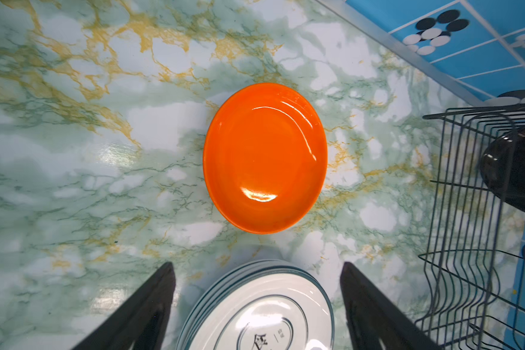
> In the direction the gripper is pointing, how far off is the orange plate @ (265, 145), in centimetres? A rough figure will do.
16
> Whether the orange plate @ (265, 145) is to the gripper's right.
Yep
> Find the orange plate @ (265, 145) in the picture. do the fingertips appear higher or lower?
Lower
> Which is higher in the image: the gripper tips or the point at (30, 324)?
The gripper tips
